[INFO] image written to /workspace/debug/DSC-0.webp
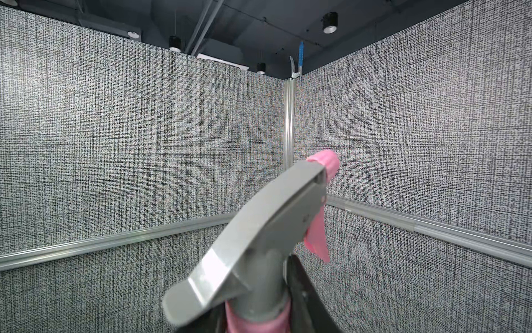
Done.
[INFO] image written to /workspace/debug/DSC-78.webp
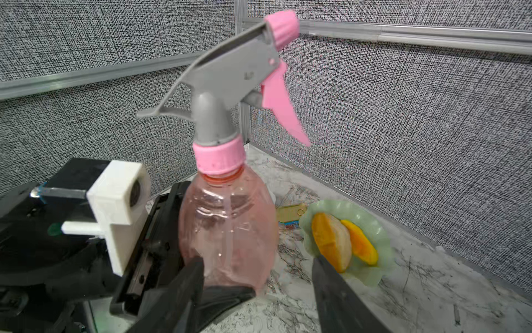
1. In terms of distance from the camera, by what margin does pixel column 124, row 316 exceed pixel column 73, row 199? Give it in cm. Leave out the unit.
2.5
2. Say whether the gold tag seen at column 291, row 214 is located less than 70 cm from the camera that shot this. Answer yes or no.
Yes
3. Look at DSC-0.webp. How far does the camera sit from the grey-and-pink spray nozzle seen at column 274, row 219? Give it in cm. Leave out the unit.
7.3
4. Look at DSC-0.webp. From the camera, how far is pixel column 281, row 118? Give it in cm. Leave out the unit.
87.8
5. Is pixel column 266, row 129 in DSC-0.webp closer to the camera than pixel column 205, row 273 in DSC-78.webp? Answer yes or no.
No
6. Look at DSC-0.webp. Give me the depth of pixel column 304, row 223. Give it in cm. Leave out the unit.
9.0
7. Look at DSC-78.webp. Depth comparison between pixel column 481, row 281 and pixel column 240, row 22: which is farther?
pixel column 240, row 22
